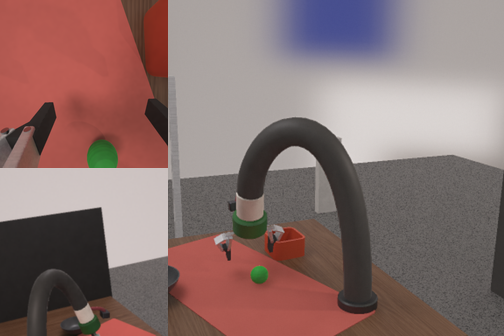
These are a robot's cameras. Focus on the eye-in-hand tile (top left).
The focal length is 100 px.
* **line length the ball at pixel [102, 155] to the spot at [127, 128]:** 5.9cm
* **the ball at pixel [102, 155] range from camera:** 12.5cm
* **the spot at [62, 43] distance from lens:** 14.2cm
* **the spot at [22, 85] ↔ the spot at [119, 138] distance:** 16.6cm
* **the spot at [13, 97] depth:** 15.4cm
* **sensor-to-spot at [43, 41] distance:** 14.2cm
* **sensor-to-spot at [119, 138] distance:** 16.0cm
